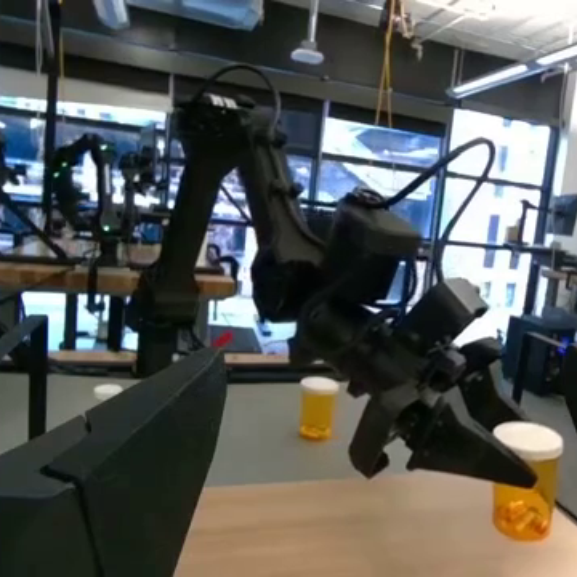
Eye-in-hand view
| the white cap seen at (529, 439) left-right relation to gripper | Right |
| vertical aim offset for the white cap seen at (529, 439), gripper frame | Down by 0.169 m |
